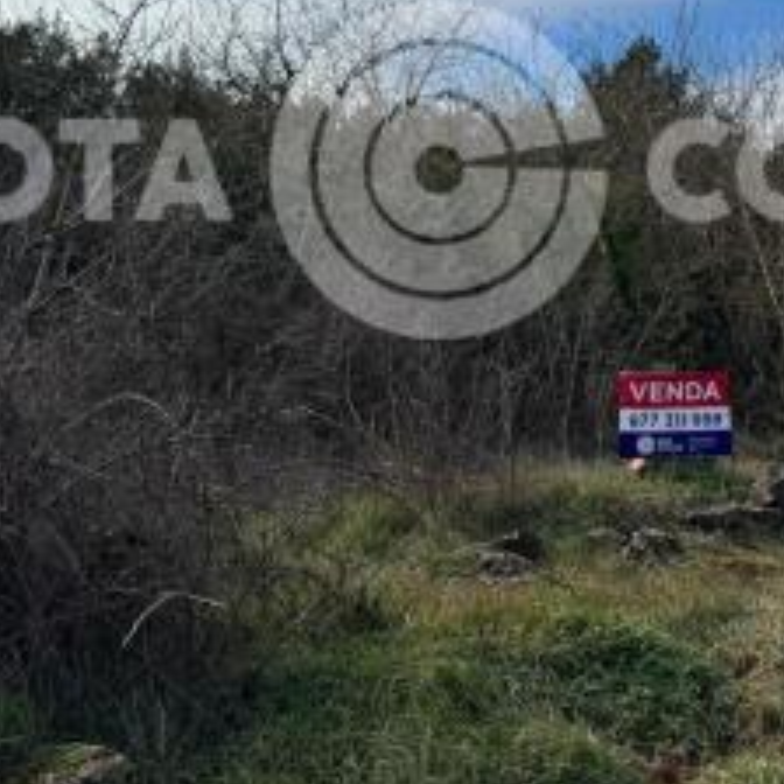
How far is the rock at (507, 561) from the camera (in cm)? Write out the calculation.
Edge pixels: (474, 561), (540, 561)
Actual size ≈ 26.5 cm
Size in pixels = 540 - 474 = 66 px
Focal length ≈ 1670 px
Distance = focal length · actual size / size in pixels = 1670 · 26.5 / 66 = 670.5 cm
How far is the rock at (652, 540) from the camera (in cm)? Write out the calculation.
Edge pixels: (621, 543), (682, 543)
Actual size ≈ 26.1 cm
Size in pixels = 682 - 621 = 61 px
Distance = focal length · actual size / size in pixels = 1670 · 26.1 / 61 = 714.5 cm
